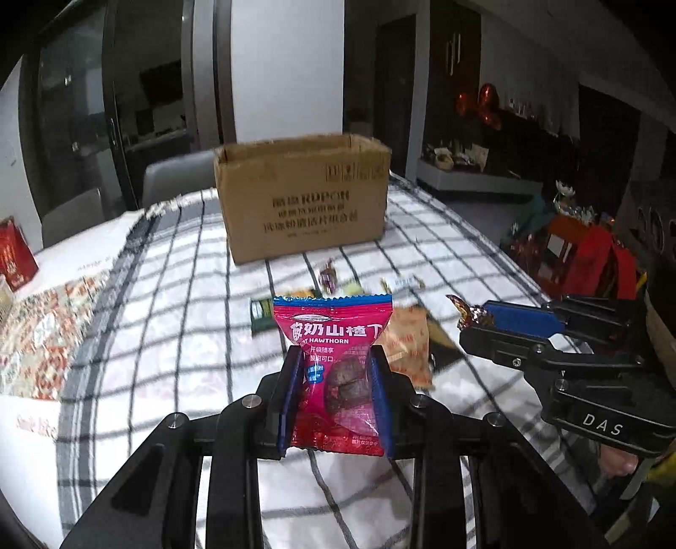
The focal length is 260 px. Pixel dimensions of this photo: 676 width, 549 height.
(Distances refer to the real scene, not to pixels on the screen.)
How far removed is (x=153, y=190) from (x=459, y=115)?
2.682m

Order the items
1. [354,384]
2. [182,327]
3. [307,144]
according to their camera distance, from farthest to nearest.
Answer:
[307,144] > [182,327] > [354,384]

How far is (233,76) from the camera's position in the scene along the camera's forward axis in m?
0.912

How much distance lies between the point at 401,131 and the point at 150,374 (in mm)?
3105

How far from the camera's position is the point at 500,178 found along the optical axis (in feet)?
7.315

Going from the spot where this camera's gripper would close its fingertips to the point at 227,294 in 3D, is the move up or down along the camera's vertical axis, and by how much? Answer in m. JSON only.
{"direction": "up", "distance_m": 0.026}

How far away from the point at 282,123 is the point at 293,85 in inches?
9.17

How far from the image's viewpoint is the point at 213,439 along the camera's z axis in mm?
64

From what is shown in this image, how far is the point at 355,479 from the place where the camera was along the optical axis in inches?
6.33

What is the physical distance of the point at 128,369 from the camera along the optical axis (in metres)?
0.219

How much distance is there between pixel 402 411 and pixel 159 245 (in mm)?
514

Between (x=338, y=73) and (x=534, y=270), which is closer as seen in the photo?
(x=534, y=270)

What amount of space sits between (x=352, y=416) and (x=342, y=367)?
0.023 m

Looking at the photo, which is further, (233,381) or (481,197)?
(481,197)

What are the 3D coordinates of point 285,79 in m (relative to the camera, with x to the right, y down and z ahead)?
(-0.254, -1.073, 1.005)

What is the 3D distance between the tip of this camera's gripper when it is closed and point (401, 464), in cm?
12.6

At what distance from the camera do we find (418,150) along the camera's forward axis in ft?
7.587

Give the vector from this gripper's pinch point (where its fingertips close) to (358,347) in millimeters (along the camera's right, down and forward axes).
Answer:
(11, -8, -19)

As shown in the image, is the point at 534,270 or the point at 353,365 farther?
the point at 534,270

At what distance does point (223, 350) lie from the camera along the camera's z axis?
0.252m

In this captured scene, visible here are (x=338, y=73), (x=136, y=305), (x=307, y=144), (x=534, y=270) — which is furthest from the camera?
(x=338, y=73)

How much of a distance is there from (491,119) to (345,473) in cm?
284.2

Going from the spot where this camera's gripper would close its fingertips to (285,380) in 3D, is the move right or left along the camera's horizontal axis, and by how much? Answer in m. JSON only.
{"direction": "left", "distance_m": 0.018}

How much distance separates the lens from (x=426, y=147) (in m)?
2.217

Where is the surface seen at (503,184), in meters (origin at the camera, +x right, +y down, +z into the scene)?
(1.877, -1.148, 2.289)

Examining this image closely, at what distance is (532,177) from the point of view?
2.458 m

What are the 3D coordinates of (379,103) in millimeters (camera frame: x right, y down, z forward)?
(578, -2384, 2727)
